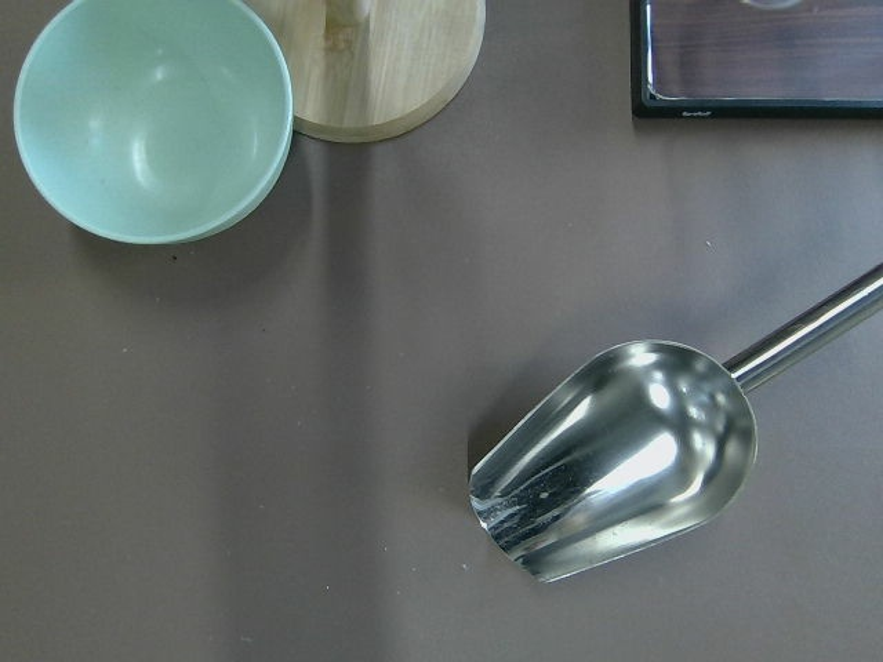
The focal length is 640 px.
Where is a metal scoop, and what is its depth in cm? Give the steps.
Pixel: (639, 448)
Opposite edges: (660, 342), (725, 505)
Apparent size = √((725 - 660)² + (505 - 342)²) = 175 px
Actual size ≈ 8.6 cm
Depth = focal length × actual size / apparent size = 640 × 8.6 / 175 = 31.5 cm
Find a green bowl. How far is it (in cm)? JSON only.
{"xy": [155, 104], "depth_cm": 35.1}
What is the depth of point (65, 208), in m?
0.30
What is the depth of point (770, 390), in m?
0.35
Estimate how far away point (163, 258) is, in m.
0.36
